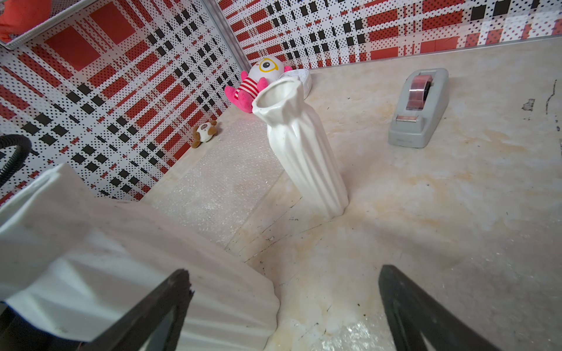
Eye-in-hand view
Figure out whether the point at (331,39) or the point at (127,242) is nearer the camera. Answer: the point at (127,242)
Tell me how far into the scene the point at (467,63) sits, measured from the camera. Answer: ~364mm
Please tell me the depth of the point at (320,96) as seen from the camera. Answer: ~509mm
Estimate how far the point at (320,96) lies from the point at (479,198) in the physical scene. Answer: ~376mm
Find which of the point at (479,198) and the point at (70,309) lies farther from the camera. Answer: the point at (479,198)
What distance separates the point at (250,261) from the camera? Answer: ~304mm
